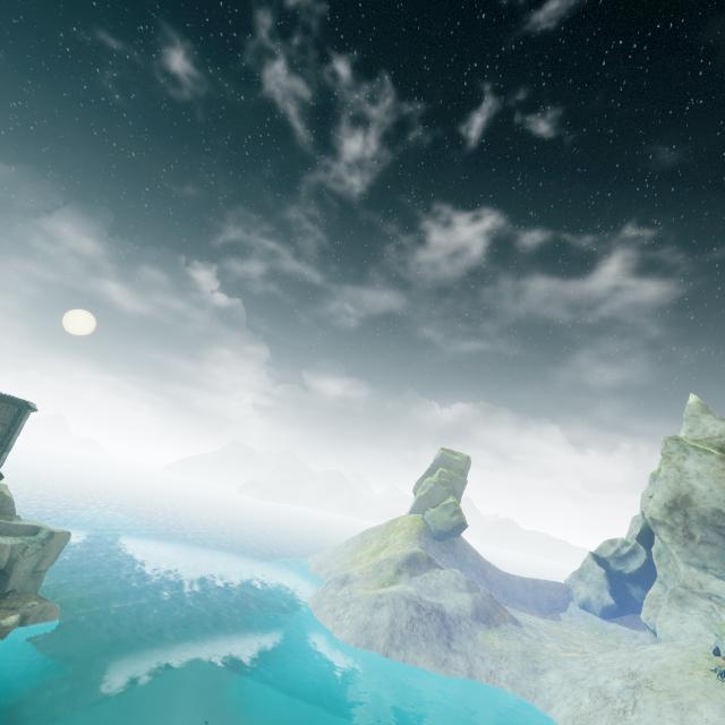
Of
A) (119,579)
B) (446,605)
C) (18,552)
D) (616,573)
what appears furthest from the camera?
(119,579)

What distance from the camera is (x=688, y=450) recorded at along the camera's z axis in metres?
42.0

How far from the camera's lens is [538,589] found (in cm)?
5791

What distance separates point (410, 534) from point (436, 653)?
25.9 metres

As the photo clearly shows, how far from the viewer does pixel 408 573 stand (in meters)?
44.4

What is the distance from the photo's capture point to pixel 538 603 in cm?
5538

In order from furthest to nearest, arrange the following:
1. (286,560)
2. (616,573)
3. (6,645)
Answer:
(286,560) > (616,573) > (6,645)

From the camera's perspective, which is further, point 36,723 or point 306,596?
point 306,596

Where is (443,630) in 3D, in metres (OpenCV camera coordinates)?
(8.15, 26.95, 36.47)

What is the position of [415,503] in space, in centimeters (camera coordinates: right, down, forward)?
(985, 2638, 6781)

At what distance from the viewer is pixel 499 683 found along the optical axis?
32312 millimetres

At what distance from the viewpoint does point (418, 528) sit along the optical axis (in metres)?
61.6

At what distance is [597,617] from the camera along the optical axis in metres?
50.2

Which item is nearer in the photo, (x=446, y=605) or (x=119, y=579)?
(x=446, y=605)

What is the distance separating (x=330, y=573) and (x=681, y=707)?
1801 inches

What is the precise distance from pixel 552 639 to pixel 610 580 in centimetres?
1658

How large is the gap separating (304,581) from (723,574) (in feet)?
172

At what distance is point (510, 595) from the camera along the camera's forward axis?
5597 centimetres

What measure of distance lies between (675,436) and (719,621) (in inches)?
772

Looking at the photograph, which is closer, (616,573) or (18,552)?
(18,552)

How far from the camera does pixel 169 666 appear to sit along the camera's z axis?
36.3 metres

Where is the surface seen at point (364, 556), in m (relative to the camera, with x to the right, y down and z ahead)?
(0.28, 31.79, 59.31)

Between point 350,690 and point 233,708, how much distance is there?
366 inches
